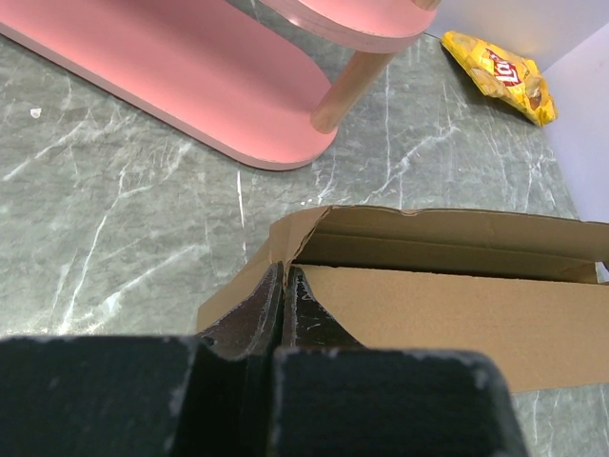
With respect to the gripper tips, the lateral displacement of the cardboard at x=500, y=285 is 11.9 cm to the right.
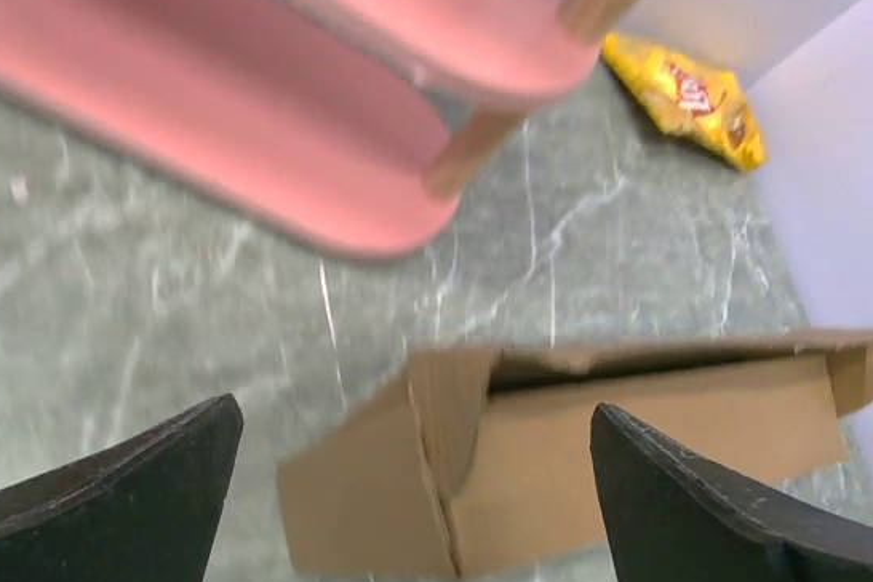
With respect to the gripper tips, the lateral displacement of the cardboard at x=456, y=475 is 1.2 cm to the right.
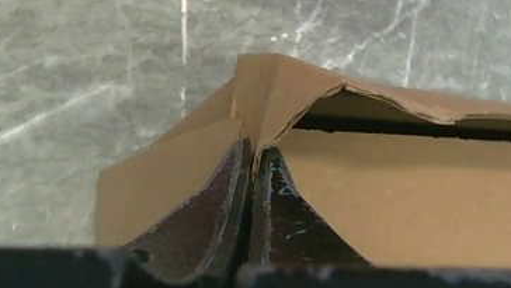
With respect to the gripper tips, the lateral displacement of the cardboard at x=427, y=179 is 5.3 cm to the right.
